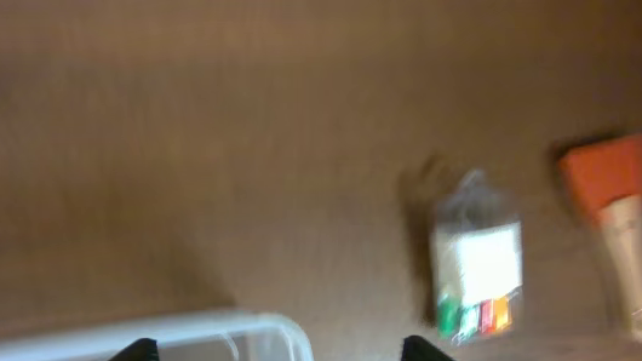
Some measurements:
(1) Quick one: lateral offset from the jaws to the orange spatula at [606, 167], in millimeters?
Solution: right by 304
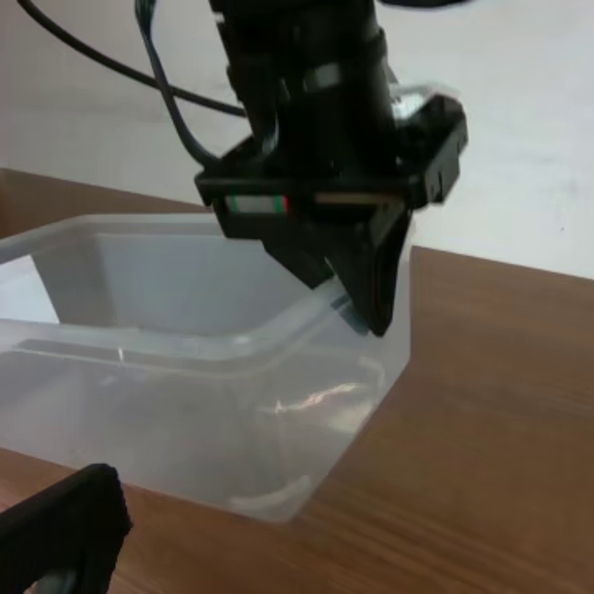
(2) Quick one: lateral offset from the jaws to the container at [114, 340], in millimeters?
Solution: left by 110
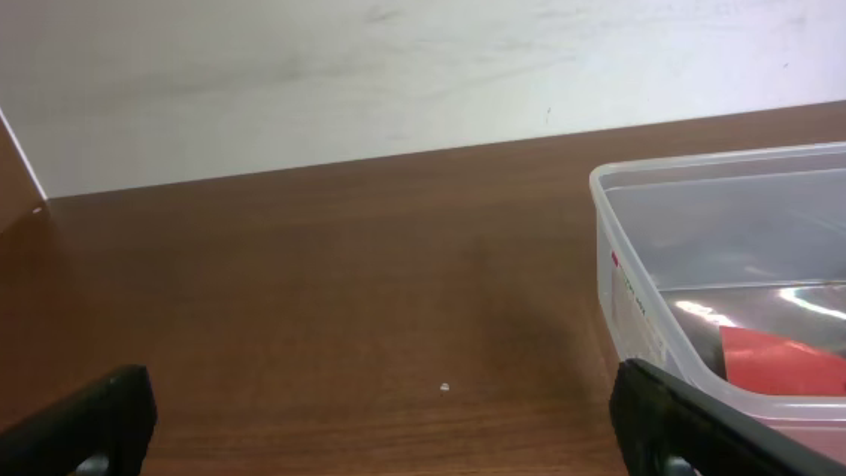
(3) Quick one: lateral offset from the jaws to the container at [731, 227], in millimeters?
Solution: right by 224
